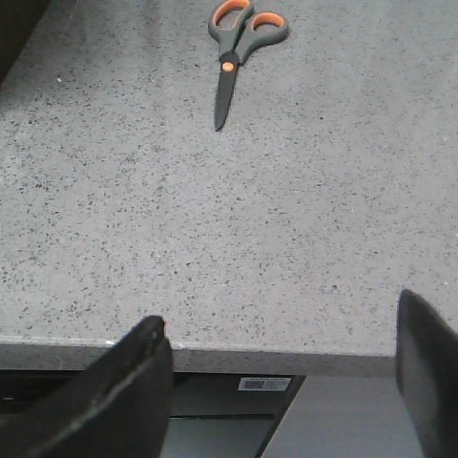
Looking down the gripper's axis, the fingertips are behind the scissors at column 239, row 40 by 15.7 inches.
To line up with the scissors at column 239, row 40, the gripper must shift left.
